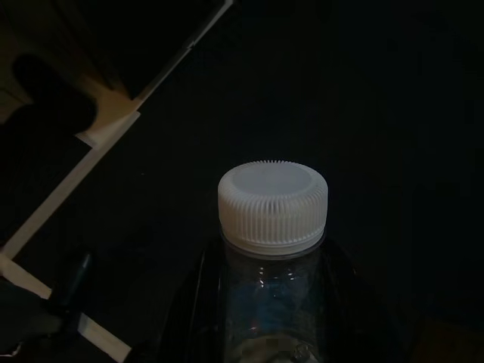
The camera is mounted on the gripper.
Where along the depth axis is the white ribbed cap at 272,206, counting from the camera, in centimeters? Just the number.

6.8

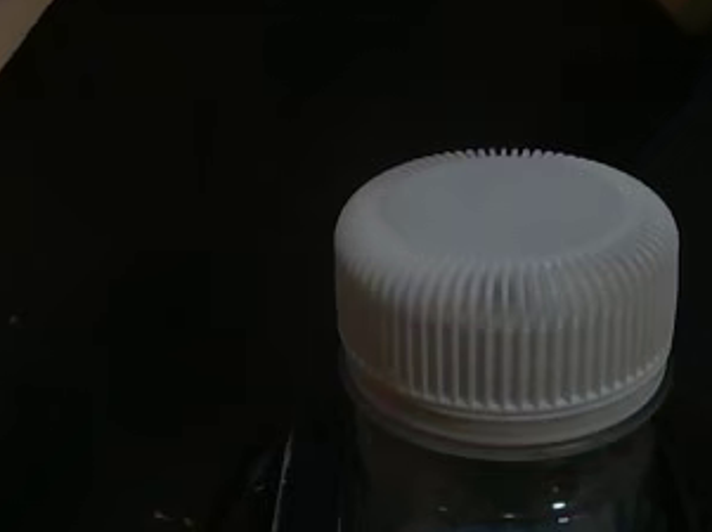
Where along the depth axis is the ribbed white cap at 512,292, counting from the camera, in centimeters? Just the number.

6.8

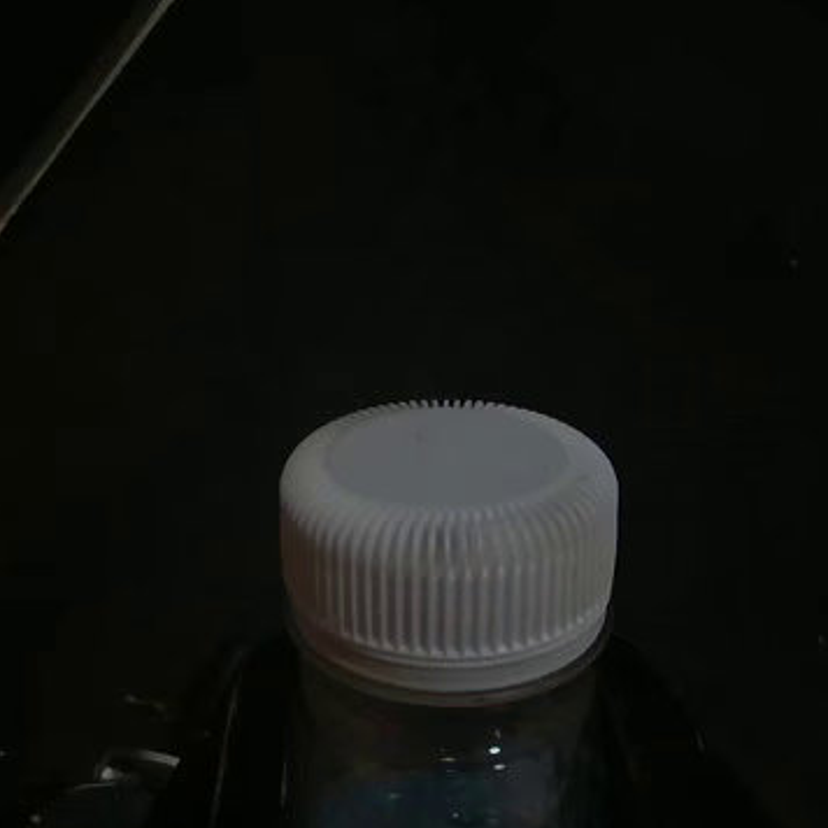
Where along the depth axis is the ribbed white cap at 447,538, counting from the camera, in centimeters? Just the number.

6.8

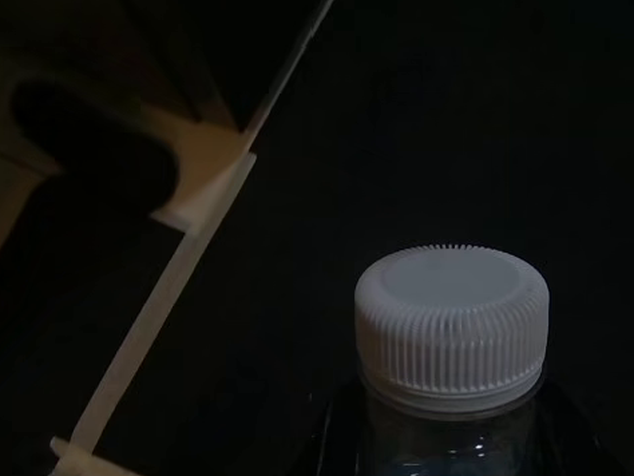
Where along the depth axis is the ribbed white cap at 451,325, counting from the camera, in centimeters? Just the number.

6.7

